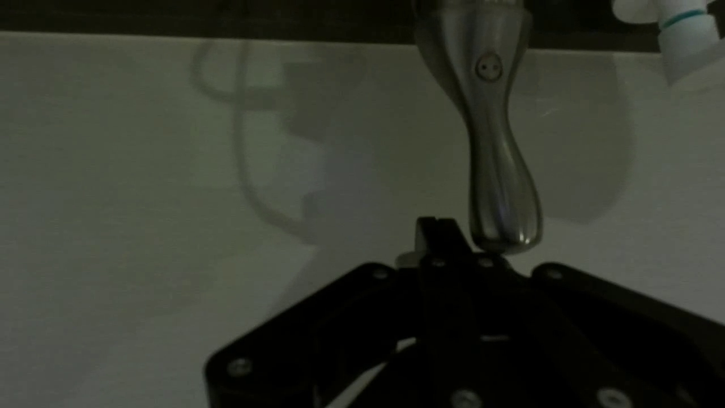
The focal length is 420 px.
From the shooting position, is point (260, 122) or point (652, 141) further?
point (652, 141)

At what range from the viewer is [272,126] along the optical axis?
0.879 ft

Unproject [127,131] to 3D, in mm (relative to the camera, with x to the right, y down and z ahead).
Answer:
(-148, -47, 259)

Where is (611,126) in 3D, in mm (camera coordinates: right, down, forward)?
(174, -57, 294)

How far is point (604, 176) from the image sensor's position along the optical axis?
290 mm

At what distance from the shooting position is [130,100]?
10.27 inches

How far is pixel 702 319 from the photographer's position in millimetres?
101

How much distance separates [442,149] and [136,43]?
0.208 meters

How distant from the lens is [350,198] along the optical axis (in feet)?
0.881

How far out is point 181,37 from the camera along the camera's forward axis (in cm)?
26.7

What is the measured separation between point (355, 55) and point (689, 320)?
23.5 cm

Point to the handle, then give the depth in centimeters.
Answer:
(502, 186), 14.2 centimeters

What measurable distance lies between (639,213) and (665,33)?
0.412 feet

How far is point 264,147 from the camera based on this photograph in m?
0.266

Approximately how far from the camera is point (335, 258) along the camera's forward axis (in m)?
0.264

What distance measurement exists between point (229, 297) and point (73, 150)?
5.18 inches

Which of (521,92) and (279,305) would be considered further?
(521,92)

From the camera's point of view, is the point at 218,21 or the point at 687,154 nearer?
the point at 218,21
